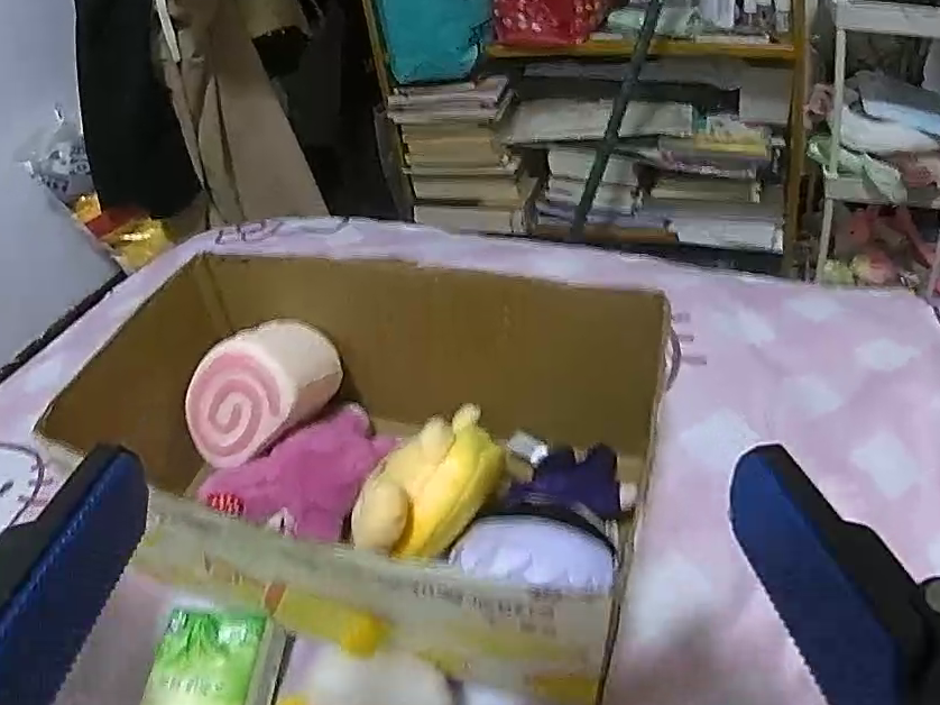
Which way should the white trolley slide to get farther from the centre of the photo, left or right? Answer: right
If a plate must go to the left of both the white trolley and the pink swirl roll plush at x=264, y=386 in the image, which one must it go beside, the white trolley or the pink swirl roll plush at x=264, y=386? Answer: the pink swirl roll plush
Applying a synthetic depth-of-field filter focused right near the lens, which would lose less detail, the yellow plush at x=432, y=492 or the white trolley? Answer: the yellow plush
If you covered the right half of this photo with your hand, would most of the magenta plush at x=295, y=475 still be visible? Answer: yes
